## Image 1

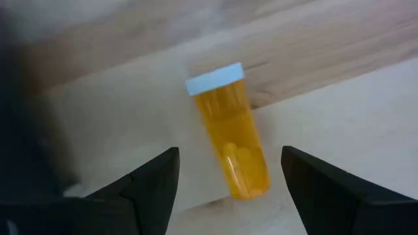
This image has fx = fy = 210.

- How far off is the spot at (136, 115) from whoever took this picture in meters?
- around 0.113 m
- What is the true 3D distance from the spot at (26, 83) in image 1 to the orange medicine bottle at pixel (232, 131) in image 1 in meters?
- around 0.109 m
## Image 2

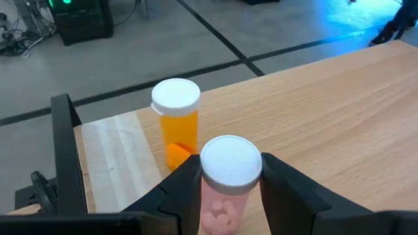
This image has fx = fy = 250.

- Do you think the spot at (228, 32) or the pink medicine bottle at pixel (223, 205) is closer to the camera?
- the pink medicine bottle at pixel (223, 205)
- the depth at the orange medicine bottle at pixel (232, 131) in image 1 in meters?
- around 0.107 m
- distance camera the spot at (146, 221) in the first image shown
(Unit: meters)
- around 0.067 m
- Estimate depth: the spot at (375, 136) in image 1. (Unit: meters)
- around 0.121 m
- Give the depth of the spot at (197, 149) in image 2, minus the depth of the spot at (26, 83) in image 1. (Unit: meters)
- 0.067 m
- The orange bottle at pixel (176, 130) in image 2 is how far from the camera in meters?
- around 0.144 m
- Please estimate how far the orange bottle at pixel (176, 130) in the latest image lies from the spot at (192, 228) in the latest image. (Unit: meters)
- around 0.074 m
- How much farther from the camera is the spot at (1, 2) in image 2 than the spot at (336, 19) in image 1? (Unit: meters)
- 2.407 m
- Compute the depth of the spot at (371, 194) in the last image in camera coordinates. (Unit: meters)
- around 0.160 m
